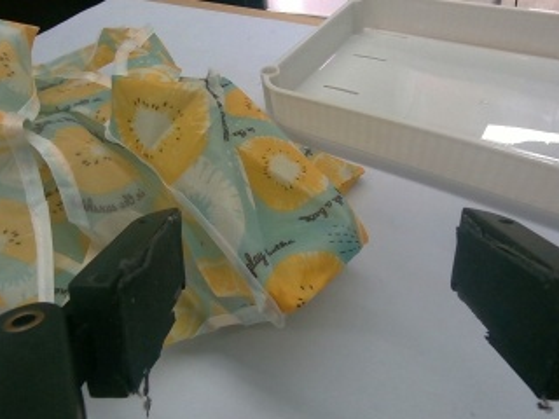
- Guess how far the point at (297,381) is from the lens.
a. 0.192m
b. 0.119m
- a
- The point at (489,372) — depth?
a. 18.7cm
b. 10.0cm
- a
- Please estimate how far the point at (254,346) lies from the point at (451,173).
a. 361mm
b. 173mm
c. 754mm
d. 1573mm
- b
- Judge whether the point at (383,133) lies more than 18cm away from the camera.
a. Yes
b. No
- a
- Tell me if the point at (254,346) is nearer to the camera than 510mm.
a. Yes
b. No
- a
